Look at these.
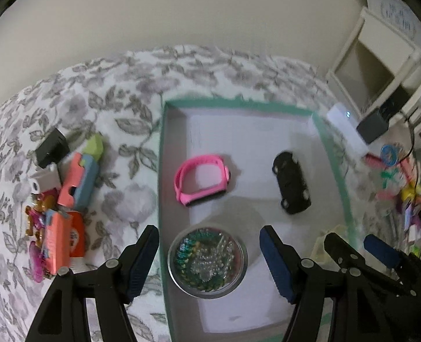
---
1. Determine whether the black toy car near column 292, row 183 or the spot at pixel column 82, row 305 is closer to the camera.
the spot at pixel column 82, row 305
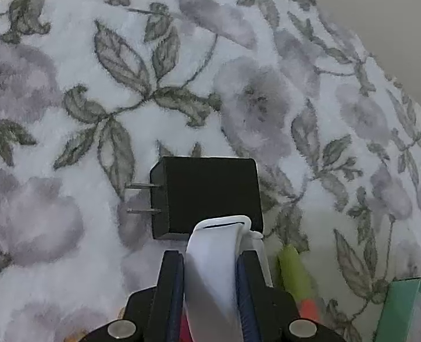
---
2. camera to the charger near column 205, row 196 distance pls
about 6.8 inches
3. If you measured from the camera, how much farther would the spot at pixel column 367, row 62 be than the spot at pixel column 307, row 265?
about 4.7 inches
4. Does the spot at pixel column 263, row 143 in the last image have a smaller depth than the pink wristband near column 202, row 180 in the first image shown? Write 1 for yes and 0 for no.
0
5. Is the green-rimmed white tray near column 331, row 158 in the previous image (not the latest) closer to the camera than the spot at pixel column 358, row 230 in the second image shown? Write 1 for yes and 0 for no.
1
